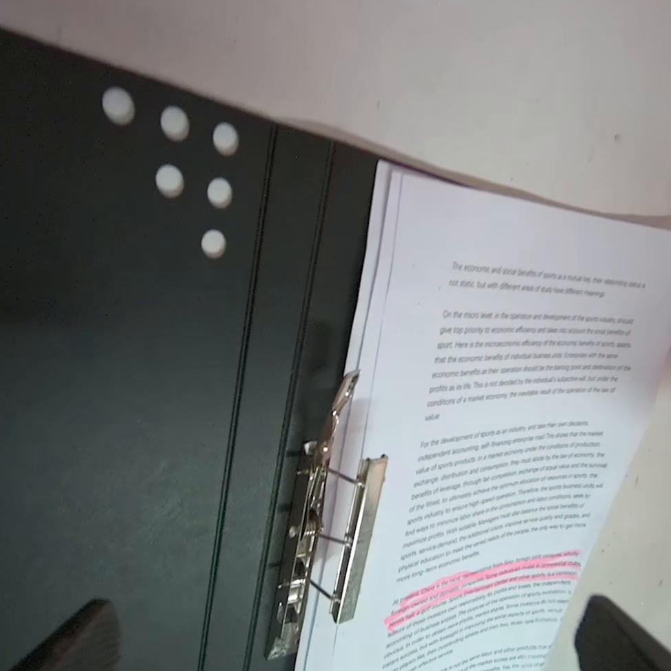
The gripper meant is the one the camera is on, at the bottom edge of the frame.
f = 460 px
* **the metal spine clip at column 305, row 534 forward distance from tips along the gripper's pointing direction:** 3.1in
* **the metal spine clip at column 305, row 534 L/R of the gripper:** left
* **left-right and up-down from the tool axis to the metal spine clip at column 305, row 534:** left 0.5in, down 2.1in
